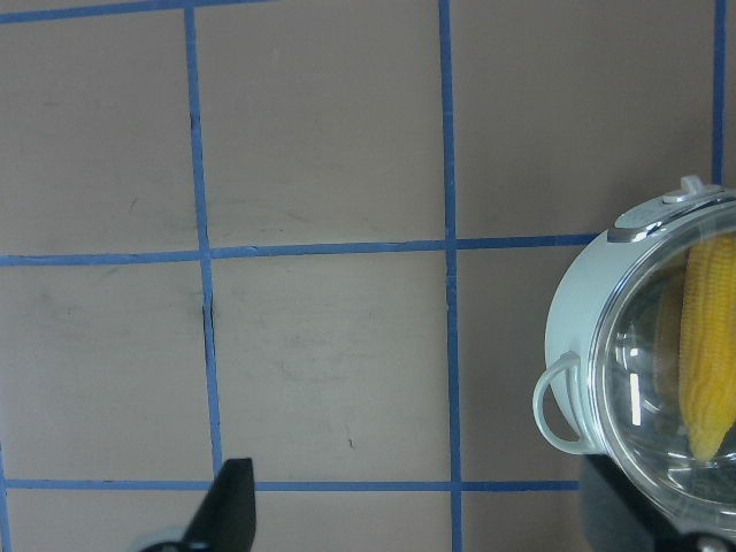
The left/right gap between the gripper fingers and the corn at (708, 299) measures 0.245 m right.
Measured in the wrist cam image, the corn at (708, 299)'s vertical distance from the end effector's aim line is 0.015 m up.
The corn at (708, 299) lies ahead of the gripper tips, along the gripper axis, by 0.245 m.
